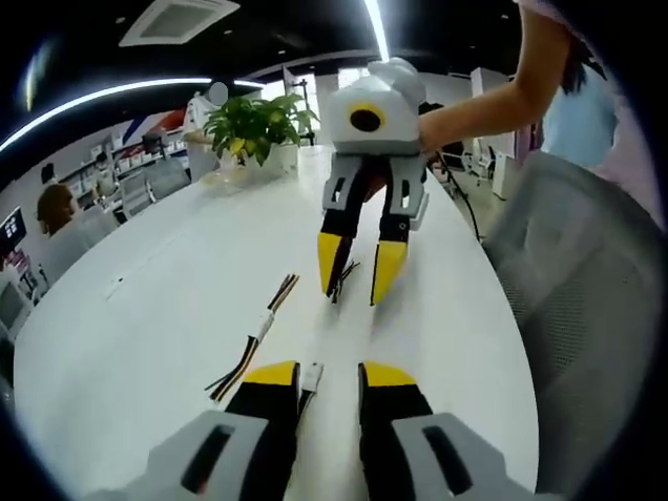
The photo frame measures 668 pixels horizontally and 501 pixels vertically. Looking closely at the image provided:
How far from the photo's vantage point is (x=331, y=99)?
0.472ft

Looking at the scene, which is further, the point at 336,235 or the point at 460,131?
the point at 460,131

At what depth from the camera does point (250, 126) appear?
0.565 metres

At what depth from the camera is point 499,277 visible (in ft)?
0.746

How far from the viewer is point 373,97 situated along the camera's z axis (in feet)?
0.428

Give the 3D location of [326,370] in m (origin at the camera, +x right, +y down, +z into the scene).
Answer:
(-0.006, 0.090, 0.150)

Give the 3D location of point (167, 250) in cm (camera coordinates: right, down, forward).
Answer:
(-32.7, -0.4, 34.7)

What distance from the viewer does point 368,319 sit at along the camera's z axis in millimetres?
190

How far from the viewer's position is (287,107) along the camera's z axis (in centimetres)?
57.6

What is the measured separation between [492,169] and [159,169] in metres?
5.209

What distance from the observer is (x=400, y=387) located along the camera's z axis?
0.253 ft

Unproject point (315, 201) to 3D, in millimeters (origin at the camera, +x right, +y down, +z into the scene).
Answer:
(-40, -107, 474)

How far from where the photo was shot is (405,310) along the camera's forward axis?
0.195 metres

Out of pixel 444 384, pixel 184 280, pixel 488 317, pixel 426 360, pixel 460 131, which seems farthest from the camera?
pixel 184 280

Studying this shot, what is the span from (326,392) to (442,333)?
109 mm

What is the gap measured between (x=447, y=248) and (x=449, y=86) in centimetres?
585.5

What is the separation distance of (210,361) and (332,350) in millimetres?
109

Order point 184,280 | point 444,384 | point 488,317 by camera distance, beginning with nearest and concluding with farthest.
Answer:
point 444,384
point 488,317
point 184,280

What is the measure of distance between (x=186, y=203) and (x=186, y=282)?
55.4cm

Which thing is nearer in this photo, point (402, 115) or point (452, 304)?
point (402, 115)

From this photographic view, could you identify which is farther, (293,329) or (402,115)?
(293,329)

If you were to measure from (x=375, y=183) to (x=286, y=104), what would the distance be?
1.856 ft

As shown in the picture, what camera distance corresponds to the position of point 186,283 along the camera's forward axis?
25.5cm
